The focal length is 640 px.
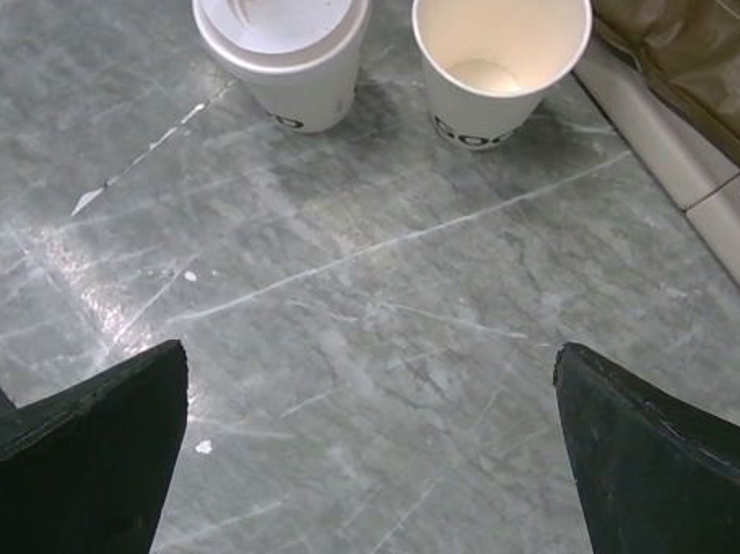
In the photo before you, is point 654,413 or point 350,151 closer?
point 654,413

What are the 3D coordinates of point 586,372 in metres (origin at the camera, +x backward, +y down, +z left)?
(-0.125, 0.019, -0.043)

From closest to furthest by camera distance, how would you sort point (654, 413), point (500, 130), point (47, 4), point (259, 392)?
point (654, 413), point (500, 130), point (259, 392), point (47, 4)

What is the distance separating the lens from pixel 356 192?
1.368 ft

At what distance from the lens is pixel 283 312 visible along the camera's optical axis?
0.406m

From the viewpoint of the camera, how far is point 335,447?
0.391 meters

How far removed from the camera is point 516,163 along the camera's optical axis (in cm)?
41.5

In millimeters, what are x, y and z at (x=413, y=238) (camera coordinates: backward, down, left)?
(-410, -25, -28)

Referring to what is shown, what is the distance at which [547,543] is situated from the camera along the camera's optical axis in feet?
1.234

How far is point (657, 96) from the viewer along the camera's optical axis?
385mm

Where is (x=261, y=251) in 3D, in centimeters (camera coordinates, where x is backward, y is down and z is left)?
(-41.3, -1.7, 7.0)

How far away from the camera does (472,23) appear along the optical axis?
378 millimetres

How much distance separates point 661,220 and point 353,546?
0.281 m

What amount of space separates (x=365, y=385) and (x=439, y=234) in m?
0.107

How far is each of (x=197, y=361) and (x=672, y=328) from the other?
0.979ft

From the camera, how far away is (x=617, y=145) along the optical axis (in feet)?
1.359

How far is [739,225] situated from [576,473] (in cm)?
31.1

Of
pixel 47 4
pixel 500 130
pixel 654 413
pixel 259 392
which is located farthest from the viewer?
pixel 47 4

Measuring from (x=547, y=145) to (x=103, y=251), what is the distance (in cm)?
29.7

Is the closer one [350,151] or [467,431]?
[467,431]

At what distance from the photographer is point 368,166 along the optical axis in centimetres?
41.9

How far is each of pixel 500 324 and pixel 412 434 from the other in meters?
0.087
